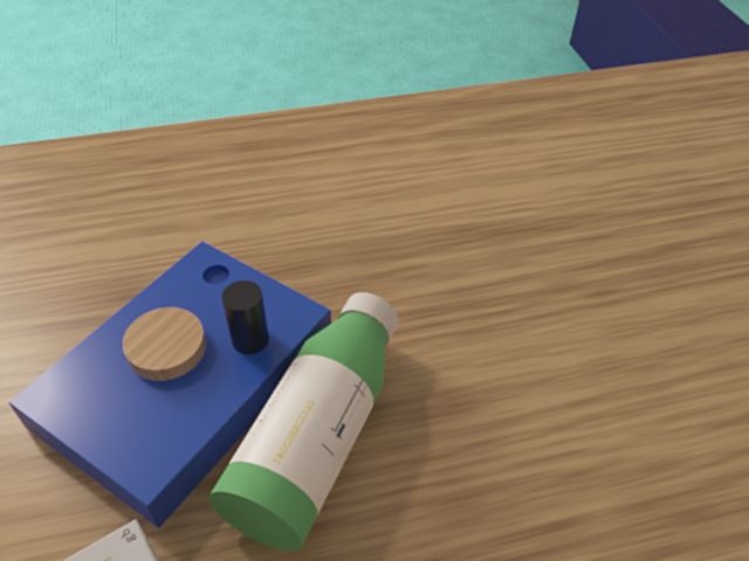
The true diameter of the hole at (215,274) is 1.5 cm.
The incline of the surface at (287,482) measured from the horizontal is 27 deg.
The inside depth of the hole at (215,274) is 0.5 cm.
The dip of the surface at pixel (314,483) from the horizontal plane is 57 deg.
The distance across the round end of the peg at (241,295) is 2.0 cm.
